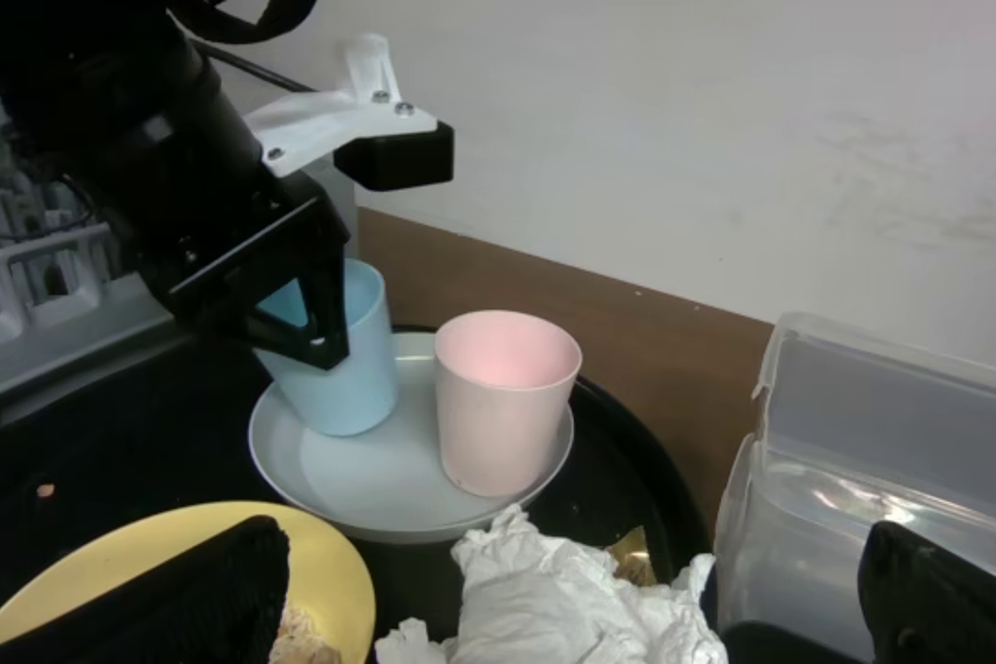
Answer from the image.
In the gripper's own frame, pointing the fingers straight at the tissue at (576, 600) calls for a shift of 0.2 cm right and 12.9 cm down.
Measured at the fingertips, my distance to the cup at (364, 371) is 24.6 cm.
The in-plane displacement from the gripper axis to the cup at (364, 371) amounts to 11.0 cm left and 8.0 cm down.
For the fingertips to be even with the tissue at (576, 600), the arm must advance 10.3 cm.
